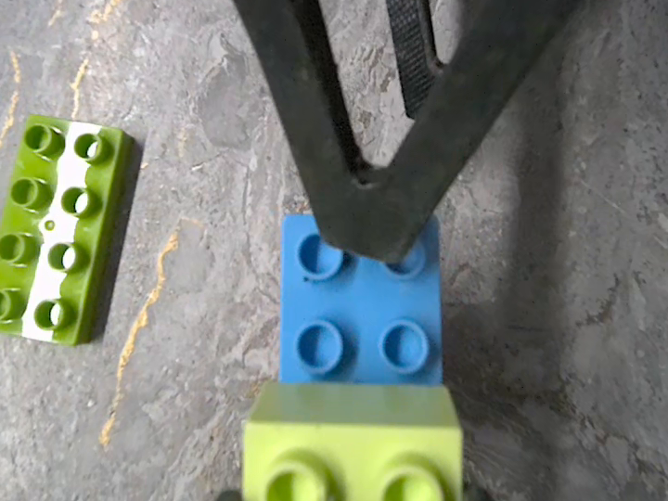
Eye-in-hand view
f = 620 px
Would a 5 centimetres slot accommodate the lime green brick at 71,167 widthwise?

yes

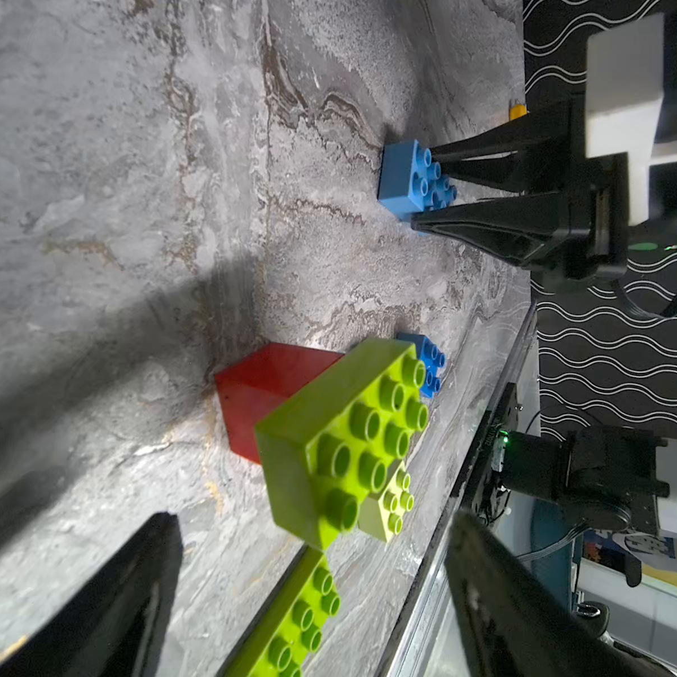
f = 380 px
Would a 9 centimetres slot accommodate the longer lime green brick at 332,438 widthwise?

yes

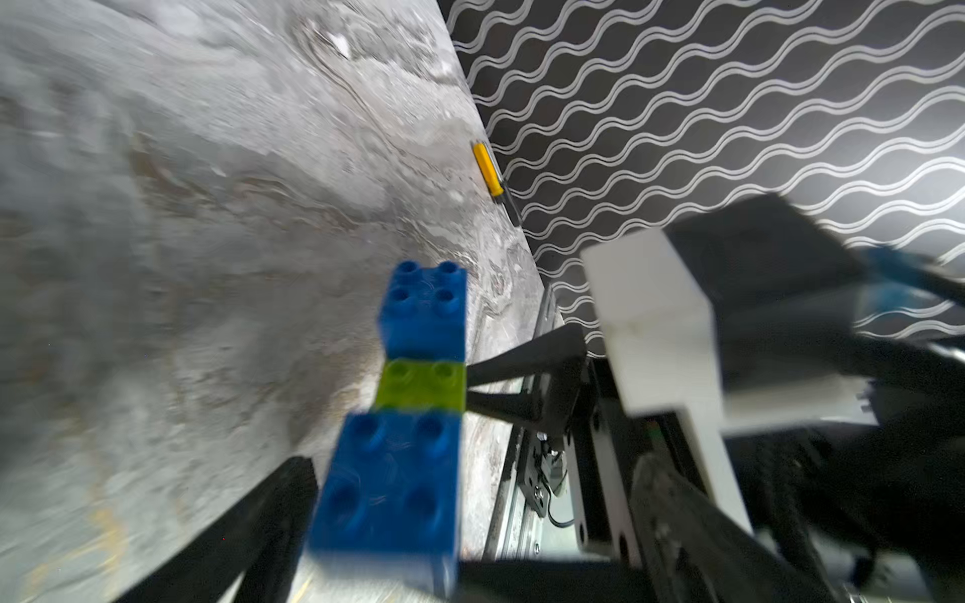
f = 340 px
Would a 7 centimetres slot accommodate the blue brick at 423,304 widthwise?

yes

